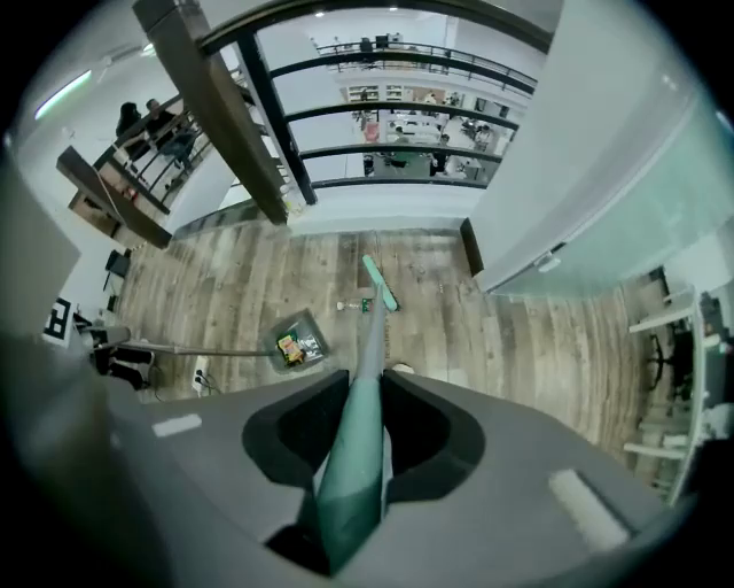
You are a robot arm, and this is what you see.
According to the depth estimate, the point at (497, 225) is 61.2 cm from the camera.
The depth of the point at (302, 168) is 69.3 cm.
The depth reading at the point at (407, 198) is 90.3 cm.
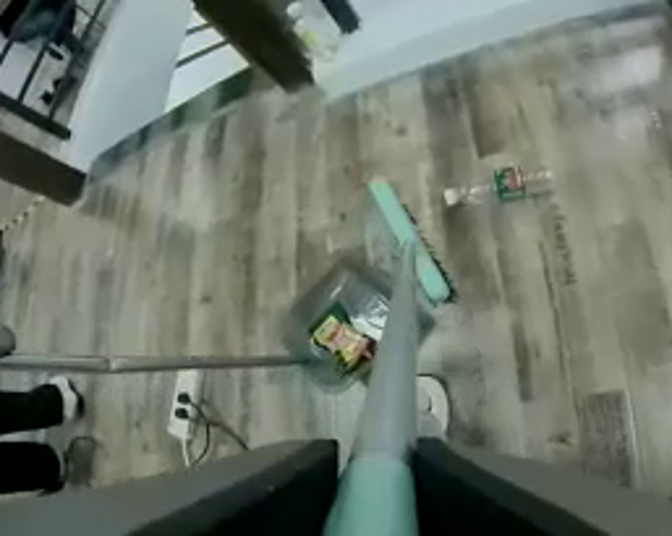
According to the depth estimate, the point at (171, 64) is 247.3 cm from the camera.
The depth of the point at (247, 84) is 137.8 cm.
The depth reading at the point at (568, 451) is 62.4 cm.
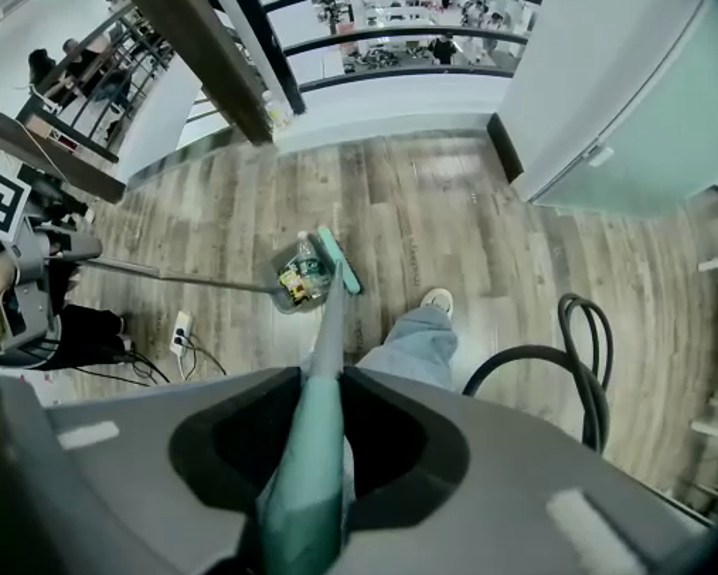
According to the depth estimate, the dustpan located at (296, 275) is 78.0 cm from the camera.
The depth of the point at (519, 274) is 73.3 cm.
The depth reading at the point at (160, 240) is 88.2 cm.
